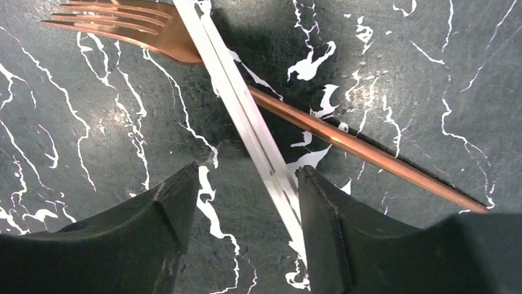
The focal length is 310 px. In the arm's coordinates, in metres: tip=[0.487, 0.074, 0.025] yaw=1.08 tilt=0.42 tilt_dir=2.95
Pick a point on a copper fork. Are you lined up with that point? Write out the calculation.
Copper fork: pixel (142, 23)
Going straight down, the gripper lands at: (249, 161)
Offset right in the picture ~ -0.037 m
Offset up in the picture ~ 0.069 m
Picture right, in the arm's axes = (cos(yaw), sin(yaw)) = (cos(1.08), sin(1.08)) = (0.471, 0.882)
Picture up, in the arm's axes = (-sin(yaw), cos(yaw)) = (-0.882, 0.471)
Move = offset right * picture right + offset up * picture up = -0.037 * (0.471, 0.882) + 0.069 * (-0.882, 0.471) = (-0.078, 0.000) m
Goal = tip + move = (0.487, 0.074) + (-0.078, 0.000) = (0.409, 0.074) m
Length of the move = sqrt((-0.078)**2 + 0.000**2) = 0.078 m
Lined up (within 0.02 m)? 0.078 >= 0.02, so no
